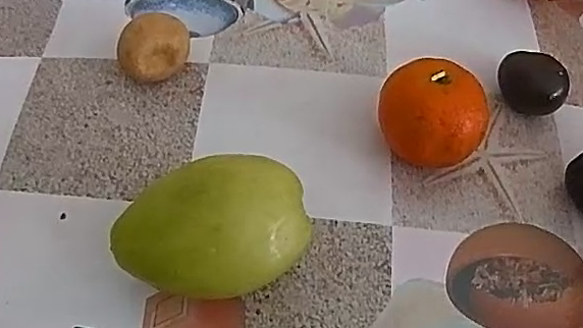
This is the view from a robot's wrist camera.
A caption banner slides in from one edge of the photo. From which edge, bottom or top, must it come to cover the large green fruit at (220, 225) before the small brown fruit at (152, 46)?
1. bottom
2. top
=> 1.
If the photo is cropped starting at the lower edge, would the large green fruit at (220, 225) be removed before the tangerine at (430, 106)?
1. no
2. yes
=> 2.
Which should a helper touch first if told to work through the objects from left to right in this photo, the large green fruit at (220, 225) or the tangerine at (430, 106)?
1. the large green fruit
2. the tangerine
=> 1.
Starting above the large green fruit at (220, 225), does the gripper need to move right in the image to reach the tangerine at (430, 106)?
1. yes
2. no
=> 1.
